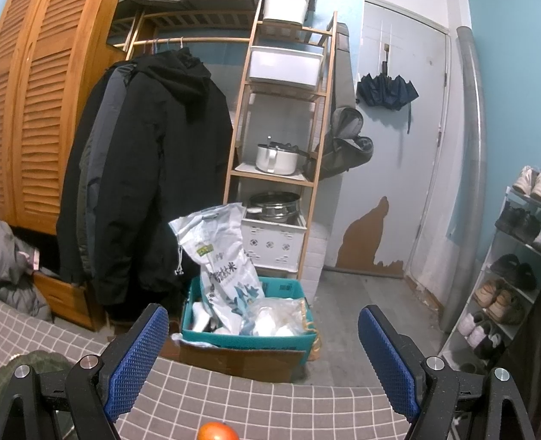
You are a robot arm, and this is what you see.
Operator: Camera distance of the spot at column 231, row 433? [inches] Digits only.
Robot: 11.6
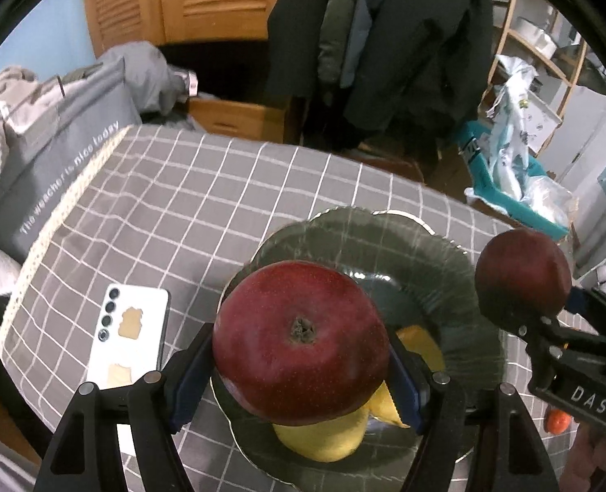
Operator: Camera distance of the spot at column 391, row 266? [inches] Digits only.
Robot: 9.0
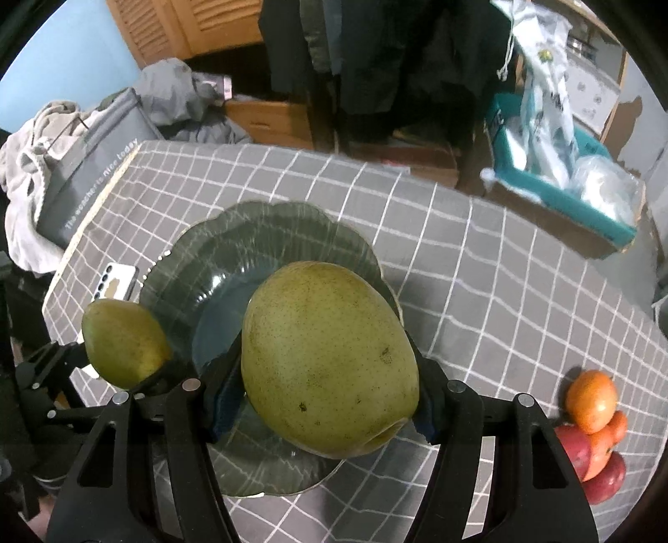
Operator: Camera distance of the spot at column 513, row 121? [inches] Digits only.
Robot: 13.0
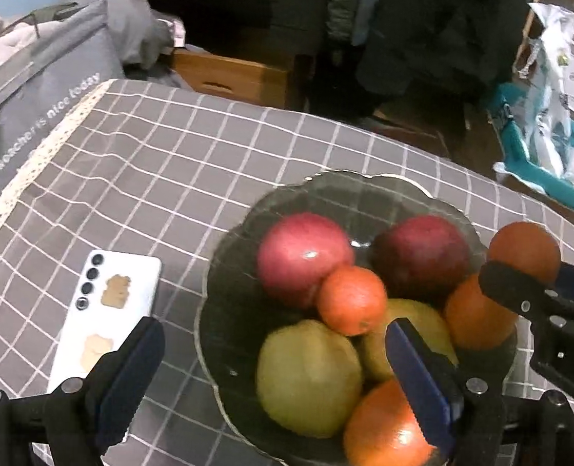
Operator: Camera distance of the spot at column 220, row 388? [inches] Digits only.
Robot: 6.7
